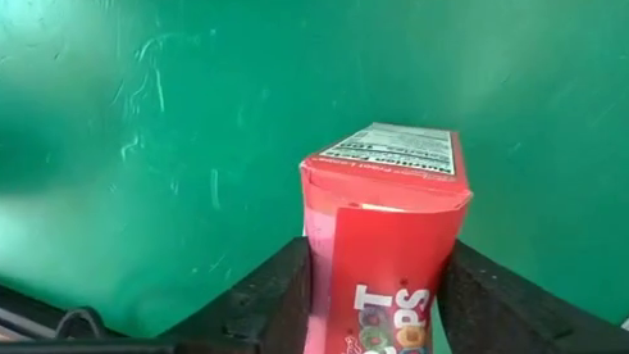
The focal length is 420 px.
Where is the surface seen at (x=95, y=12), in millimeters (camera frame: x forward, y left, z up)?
(236, 121, 91)

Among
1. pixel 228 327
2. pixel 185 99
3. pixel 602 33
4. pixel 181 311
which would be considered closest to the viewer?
pixel 228 327

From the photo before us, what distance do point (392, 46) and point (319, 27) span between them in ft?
0.124

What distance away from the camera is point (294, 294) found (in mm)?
79

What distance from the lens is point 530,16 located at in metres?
0.184

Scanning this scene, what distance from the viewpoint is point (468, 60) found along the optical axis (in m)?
0.194

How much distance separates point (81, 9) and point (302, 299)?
231 mm

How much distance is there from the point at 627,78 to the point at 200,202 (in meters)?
0.222

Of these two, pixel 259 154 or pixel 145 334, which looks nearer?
pixel 259 154

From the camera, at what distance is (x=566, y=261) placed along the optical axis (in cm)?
19.6

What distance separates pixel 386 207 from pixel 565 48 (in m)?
0.154

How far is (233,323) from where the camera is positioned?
0.062 meters

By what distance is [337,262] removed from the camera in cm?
9.0

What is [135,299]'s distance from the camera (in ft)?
0.855

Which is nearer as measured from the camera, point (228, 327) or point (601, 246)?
point (228, 327)

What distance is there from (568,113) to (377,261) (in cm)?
15.2

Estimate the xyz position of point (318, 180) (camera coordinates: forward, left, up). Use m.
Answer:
(0.091, -0.001, -0.001)

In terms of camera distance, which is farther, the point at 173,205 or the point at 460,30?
the point at 173,205

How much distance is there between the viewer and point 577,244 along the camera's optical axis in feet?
0.636

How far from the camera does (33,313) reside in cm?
26.9

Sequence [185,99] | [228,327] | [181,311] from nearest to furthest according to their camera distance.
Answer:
[228,327], [185,99], [181,311]

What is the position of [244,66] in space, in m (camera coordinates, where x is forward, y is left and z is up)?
(0.220, 0.037, 0.058)

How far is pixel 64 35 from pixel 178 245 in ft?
0.447
